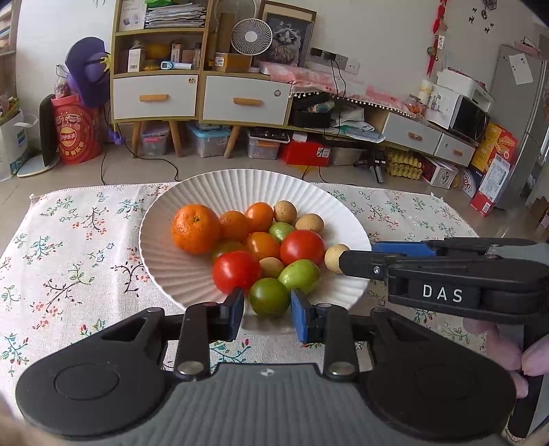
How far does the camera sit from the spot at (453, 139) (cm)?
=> 123.8 centimeters
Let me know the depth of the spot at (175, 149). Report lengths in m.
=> 1.052 meters
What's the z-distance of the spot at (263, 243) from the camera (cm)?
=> 21.9 centimeters
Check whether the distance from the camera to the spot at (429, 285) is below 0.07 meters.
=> No
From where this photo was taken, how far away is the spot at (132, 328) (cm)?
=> 8.3 centimeters
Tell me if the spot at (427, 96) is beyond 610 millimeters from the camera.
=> Yes
